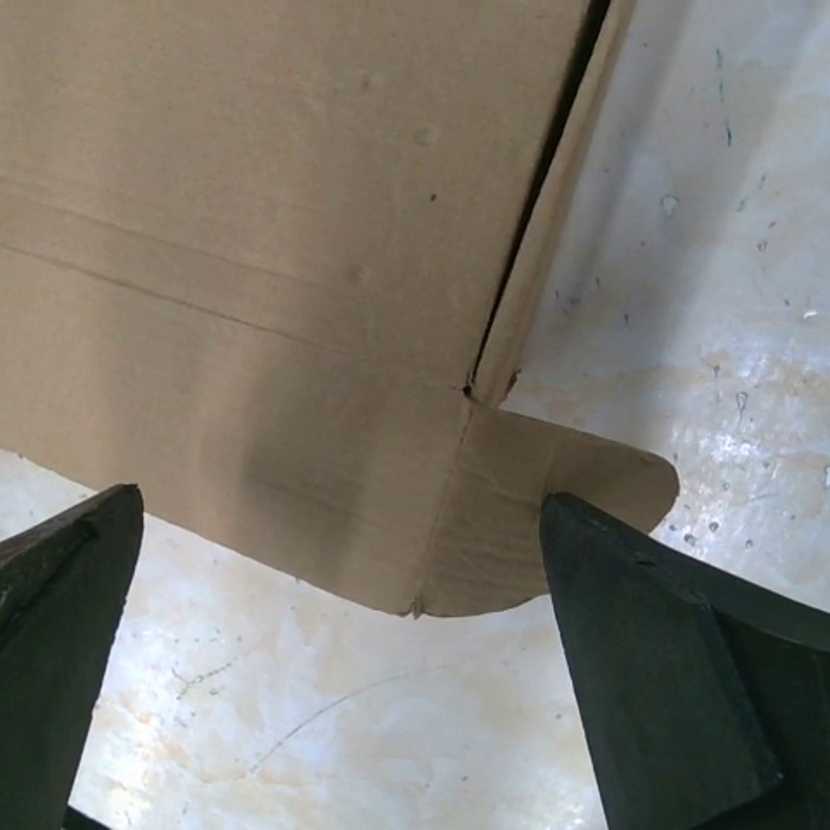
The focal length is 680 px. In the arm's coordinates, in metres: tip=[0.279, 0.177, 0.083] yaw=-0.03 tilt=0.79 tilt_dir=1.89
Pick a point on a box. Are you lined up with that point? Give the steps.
Box: at (178, 225)
Where the gripper would land if lowered straight down: (350, 500)
Gap right in the image ≈ -0.041 m
Gap up in the image ≈ 0.063 m
Image right, in the arm's axes = (cos(yaw), sin(yaw)) = (cos(-0.03), sin(-0.03)) = (1.000, -0.030)
Image up, in the arm's axes = (-sin(yaw), cos(yaw)) = (0.030, 1.000)
Move = gap right * image right + gap up * image up = -0.041 * (1.000, -0.030) + 0.063 * (0.030, 1.000) = (-0.039, 0.064) m
New position = tip + move = (0.279, 0.177) + (-0.039, 0.064) = (0.240, 0.241) m
Length of the move = sqrt((-0.039)^2 + 0.064^2) = 0.075 m
Lined up (within 0.02 m)? 0.075 >= 0.02, so no
